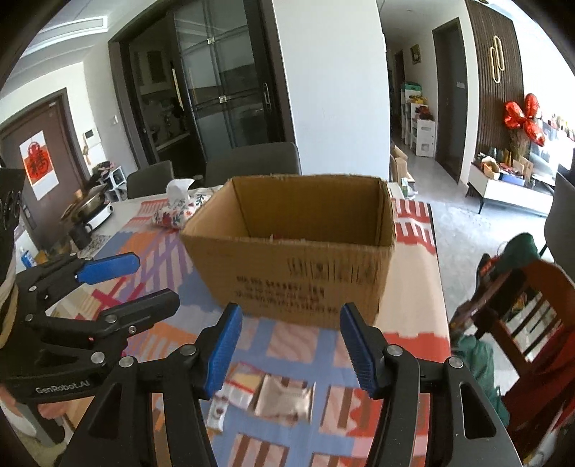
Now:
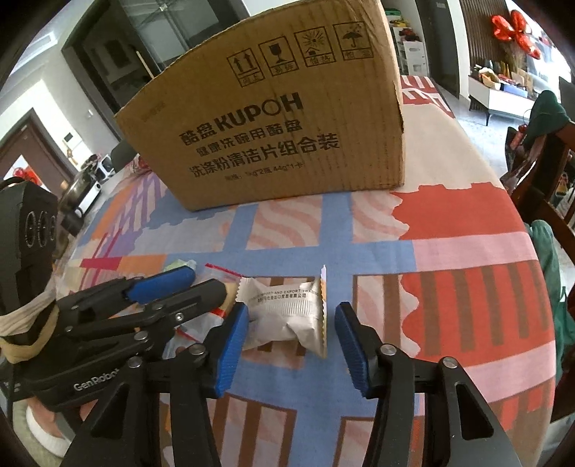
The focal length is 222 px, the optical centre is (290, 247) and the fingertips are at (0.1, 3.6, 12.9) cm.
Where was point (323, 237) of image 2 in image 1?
[316, 359]
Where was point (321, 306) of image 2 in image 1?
[311, 402]
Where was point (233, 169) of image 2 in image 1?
[266, 303]
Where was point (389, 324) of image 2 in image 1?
[343, 412]
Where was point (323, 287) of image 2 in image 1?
[313, 393]
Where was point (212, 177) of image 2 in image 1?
[249, 300]
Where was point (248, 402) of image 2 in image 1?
[262, 441]
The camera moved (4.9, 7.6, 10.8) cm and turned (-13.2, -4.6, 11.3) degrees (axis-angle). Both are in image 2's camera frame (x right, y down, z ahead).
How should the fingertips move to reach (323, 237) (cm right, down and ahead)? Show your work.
In image 1: (316, 359)
Lens distortion: too large to triangulate
Estimated depth ≈ 16.2 cm
Right of the camera = (x − centre x) × depth / focal length = (323 − 290) × 16.2 / 222 = 2.4 cm
Down from the camera = (y − centre y) × depth / focal length = (237 − 247) × 16.2 / 222 = -0.7 cm
Offset = (right, down, depth) − fingertips = (2.4, -0.7, 16.2) − (0.1, 3.6, 12.9) = (2.3, -4.3, 3.3) cm
Is that point where the fingertips would close? no
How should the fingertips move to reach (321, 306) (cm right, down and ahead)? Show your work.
In image 1: (311, 402)
Lens distortion: too large to triangulate
Estimated depth ≈ 11.0 cm
Right of the camera = (x − centre x) × depth / focal length = (321 − 290) × 11.0 / 222 = 1.5 cm
Down from the camera = (y − centre y) × depth / focal length = (306 − 247) × 11.0 / 222 = 2.9 cm
Offset = (right, down, depth) − fingertips = (1.5, 2.9, 11.0) − (0.1, 3.6, 12.9) = (1.4, -0.7, -1.9) cm
Is that point where the fingertips would close? maybe
